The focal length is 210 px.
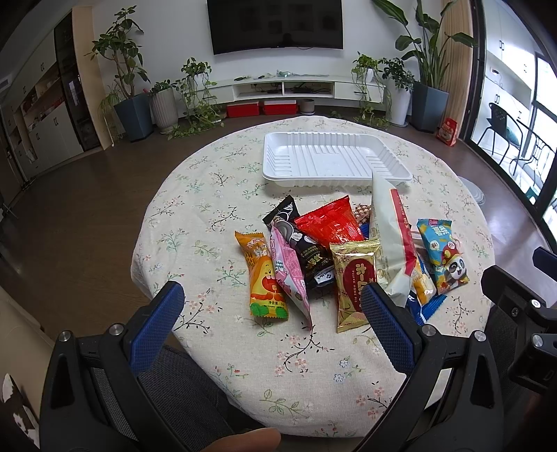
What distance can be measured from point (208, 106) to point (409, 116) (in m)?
2.23

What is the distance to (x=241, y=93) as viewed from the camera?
198.7 centimetres

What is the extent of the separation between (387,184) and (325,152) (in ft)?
0.80

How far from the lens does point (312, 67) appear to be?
182.9 cm

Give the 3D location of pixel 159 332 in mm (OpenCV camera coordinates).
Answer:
(-48, 47, 74)

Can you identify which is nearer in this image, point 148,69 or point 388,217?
point 388,217

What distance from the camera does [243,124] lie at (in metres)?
1.92

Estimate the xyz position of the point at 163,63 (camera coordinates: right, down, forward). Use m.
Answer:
(-1.203, -1.761, 1.656)

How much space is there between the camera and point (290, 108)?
2.01 metres

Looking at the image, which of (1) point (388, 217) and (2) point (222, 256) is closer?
(1) point (388, 217)

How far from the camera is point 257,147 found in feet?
1.59

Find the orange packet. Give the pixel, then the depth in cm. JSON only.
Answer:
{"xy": [266, 278], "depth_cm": 21.8}

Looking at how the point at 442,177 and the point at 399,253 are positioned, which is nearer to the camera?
the point at 399,253

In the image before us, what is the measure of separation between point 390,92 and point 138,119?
2.70 meters

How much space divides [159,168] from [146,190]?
0.27m

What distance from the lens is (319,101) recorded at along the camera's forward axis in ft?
6.82

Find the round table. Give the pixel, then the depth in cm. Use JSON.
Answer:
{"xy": [195, 194], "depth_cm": 37.4}

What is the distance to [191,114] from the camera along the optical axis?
1.95 m

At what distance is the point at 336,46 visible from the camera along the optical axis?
1.59 metres
